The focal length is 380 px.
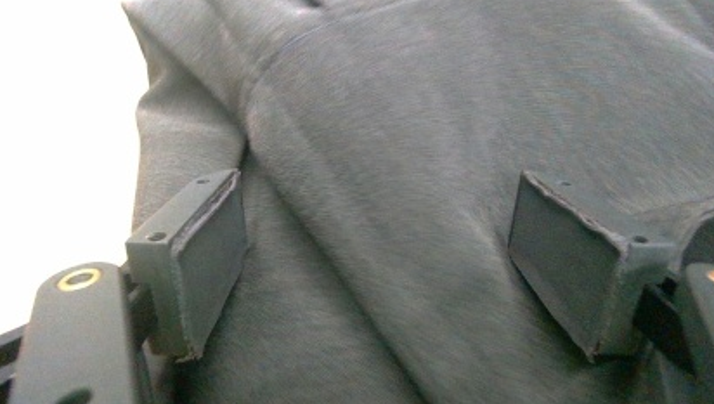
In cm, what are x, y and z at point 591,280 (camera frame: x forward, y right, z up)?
(8.0, 5.0, -1.7)

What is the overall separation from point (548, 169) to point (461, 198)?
0.131ft

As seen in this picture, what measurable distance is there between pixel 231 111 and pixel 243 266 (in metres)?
0.069

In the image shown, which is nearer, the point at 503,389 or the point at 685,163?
the point at 503,389

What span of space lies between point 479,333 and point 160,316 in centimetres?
7.6

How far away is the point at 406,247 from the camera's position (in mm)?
110

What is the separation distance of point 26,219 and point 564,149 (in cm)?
20.4

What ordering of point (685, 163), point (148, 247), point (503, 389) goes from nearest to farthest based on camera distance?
1. point (148, 247)
2. point (503, 389)
3. point (685, 163)

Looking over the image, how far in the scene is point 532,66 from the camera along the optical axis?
156 mm

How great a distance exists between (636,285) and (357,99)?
0.318 ft

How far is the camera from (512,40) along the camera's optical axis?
0.160 metres

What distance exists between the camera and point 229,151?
14.0 centimetres

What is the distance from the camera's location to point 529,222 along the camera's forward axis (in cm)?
10.0

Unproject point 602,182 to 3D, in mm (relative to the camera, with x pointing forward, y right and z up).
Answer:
(133, 87, 7)

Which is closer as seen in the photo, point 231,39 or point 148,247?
point 148,247

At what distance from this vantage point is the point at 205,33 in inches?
6.27

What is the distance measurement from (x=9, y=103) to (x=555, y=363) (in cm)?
23.5

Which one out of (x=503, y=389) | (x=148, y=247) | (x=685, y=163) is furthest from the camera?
(x=685, y=163)

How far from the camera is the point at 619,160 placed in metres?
0.138

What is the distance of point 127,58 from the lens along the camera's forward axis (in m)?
0.187

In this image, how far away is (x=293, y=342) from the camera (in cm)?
9.8

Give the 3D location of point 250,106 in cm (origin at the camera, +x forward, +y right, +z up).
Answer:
(14.5, -4.1, 3.7)

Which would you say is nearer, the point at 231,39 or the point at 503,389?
the point at 503,389
